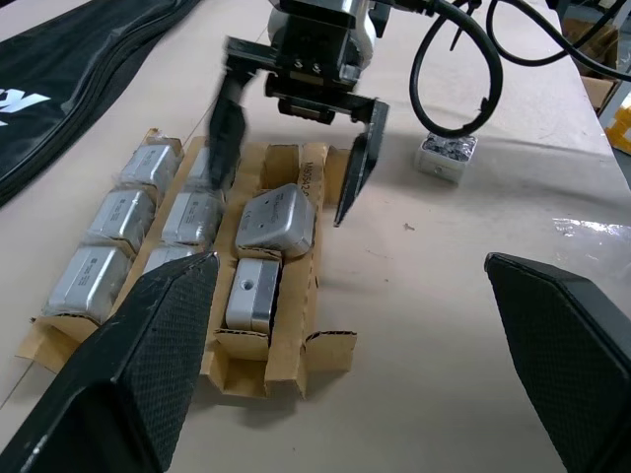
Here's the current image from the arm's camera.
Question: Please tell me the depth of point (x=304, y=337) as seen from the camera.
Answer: 19.2cm, roughly.

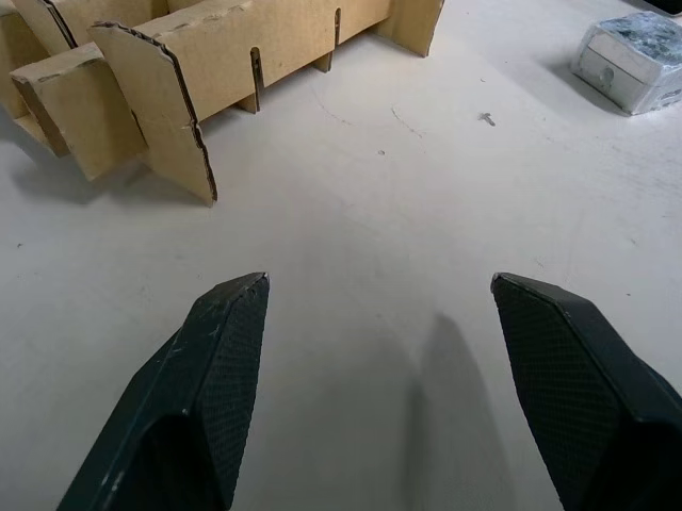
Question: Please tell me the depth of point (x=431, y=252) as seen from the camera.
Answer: 12.9cm, roughly.

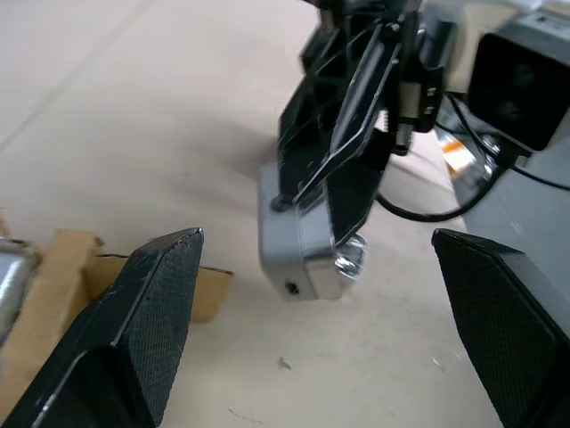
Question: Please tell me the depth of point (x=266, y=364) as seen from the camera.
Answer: 20.1cm, roughly.

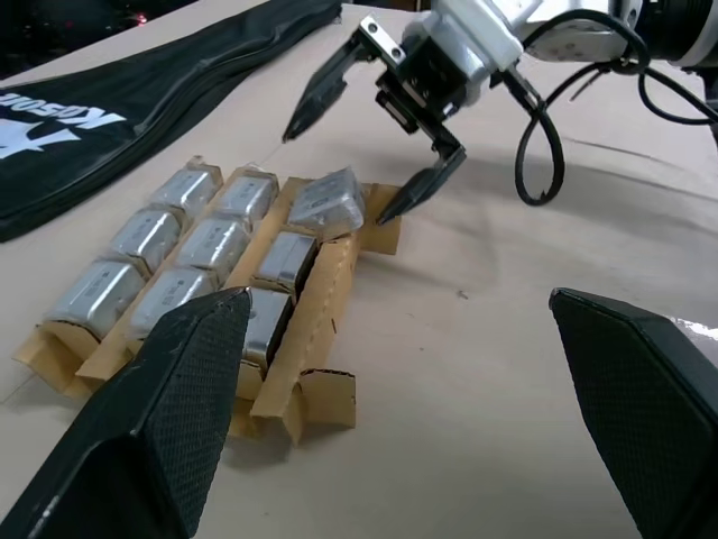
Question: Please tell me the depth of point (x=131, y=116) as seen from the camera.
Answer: 40.2cm, roughly.

